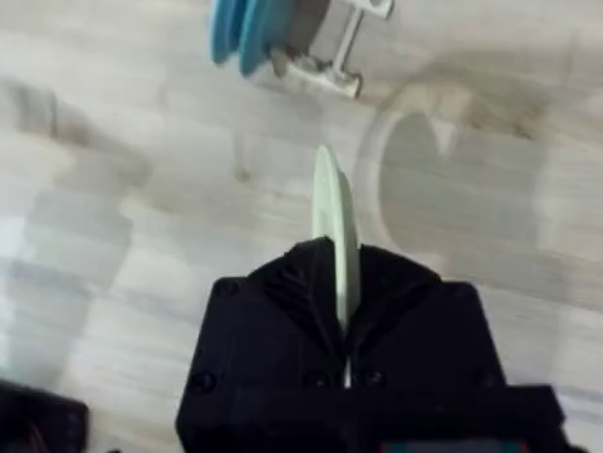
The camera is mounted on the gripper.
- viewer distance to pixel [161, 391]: 52.1 cm.
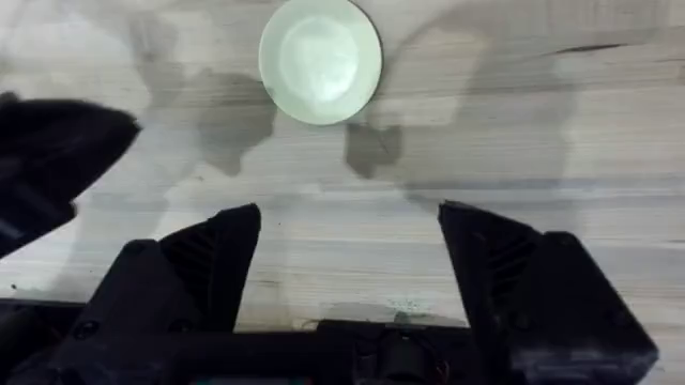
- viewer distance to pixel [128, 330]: 10.8 cm.
